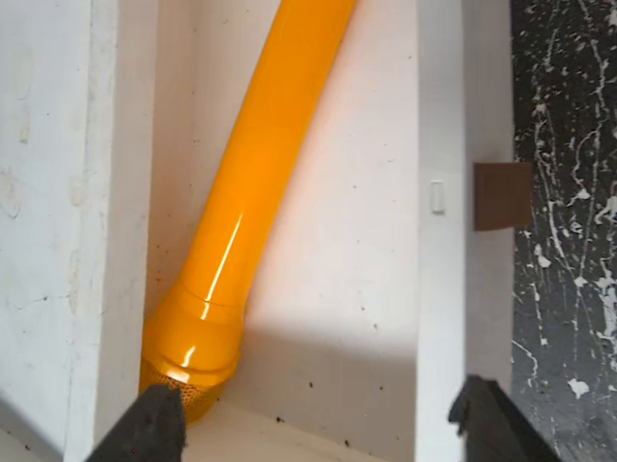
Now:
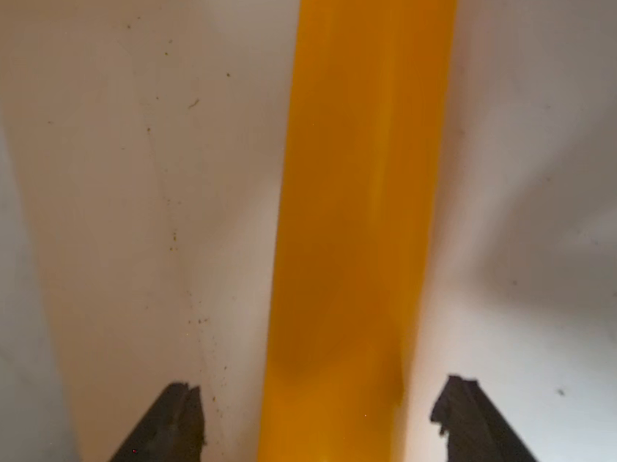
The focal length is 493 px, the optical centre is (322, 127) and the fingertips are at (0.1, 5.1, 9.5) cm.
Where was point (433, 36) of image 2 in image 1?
[334, 13]
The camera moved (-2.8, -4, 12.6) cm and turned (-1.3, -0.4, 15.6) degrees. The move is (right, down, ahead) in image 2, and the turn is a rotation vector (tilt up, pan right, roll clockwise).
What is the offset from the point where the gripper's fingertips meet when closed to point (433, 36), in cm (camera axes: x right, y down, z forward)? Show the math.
Same point in image 1: (334, 13)
Lens distortion: small
Without the rotation = (334, 13) rotated by (1.3, 0.4, -15.6) degrees = (305, 2)
Disparity in x = 305 - 433 = -128 px
Pixels from centre = 305 - 322 = -17 px
Depth = (focal length * move right - pixels from centre * move ahead) / disparity = (493 * (-2.8) - (-17) * 12.6) / (-128) = (-1380.4 - (-214.2)) / (-128) = -1166.2 / (-128) = 9.1 cm
Right of the camera = (x - centre x) * depth / focal length = (433 - 322) * 9.1 / 493 = 2.0 cm
Down from the camera = (y - centre y) * depth / focal length = (36 - 127) * 9.1 / 493 = -1.7 cm
Offset = (right, down, depth) - fingertips = (2.0, -1.7, 9.1) - (0.1, 5.1, 9.5) = (1.9, -6.8, -0.4) cm
Between the fingers? no
